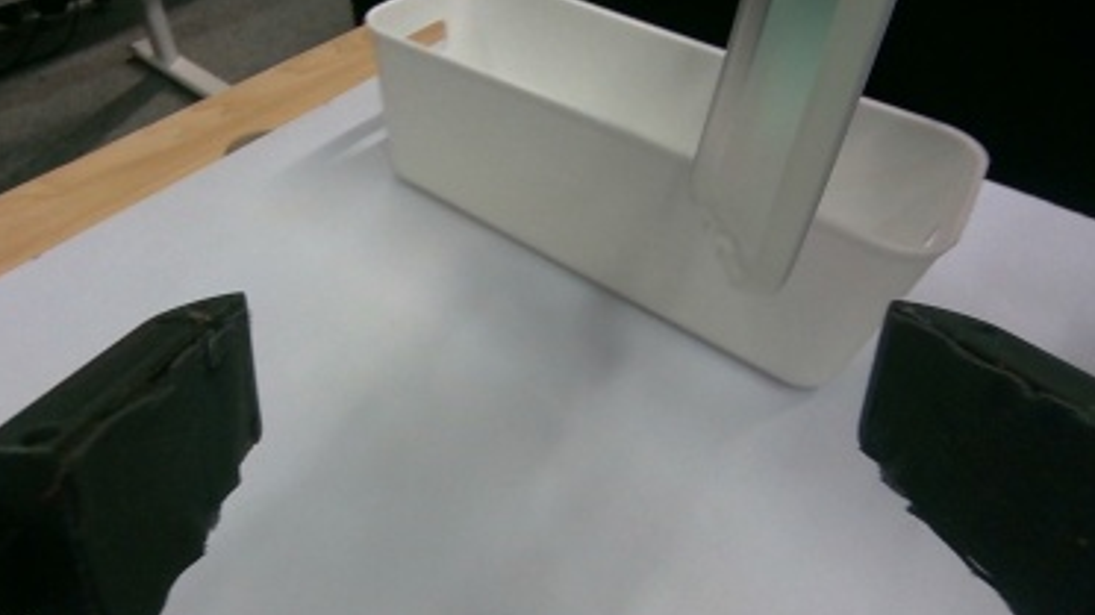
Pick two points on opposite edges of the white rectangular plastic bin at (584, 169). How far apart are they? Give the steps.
True span ≈ 12.8 cm
Edges: (610, 287), (694, 43)
Span in pixels = sqrt((694 - 610)^2 + (287 - 43)^2) = 258 px
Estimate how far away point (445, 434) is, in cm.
26.8
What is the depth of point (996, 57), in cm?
58.3
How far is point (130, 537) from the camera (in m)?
0.06
